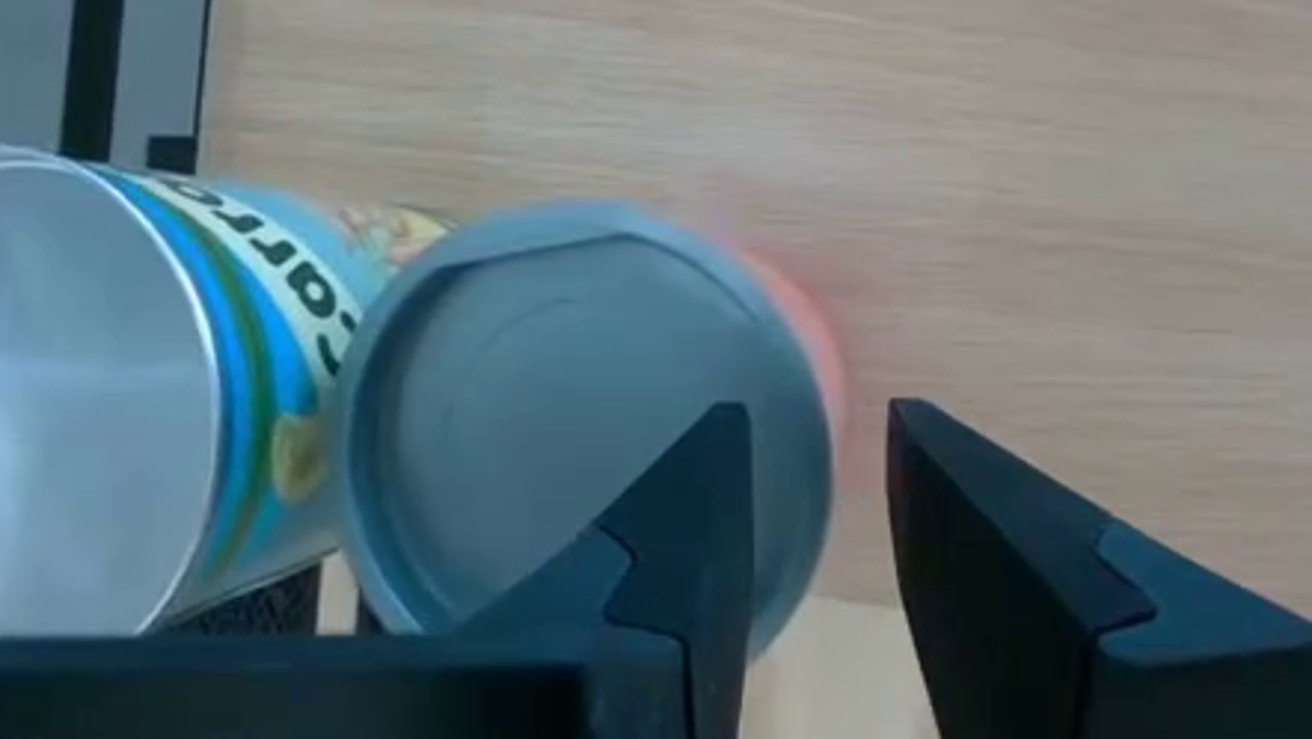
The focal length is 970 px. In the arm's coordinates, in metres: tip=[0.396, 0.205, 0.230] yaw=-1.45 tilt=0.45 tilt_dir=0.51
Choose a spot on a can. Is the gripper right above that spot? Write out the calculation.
Can: at (577, 324)
Going straight down, the gripper lands at: (824, 436)
Gap right in the image: about -0.032 m
Gap up in the image: about 0.014 m
Image right, in the arm's axes = (cos(yaw), sin(yaw)) = (cos(-1.45), sin(-1.45)) = (0.121, -0.993)
Image up, in the arm's axes = (-sin(yaw), cos(yaw)) = (0.993, 0.121)
Move = gap right * image right + gap up * image up = -0.032 * (0.121, -0.993) + 0.014 * (0.993, 0.121) = (0.010, 0.033) m
Target = tip + move = (0.396, 0.205) + (0.010, 0.033) = (0.406, 0.238) m
Distance to move = sqrt(0.010^2 + 0.033^2) = 0.034 m
Lined up (within 0.02 m)? 0.034 >= 0.02, so no
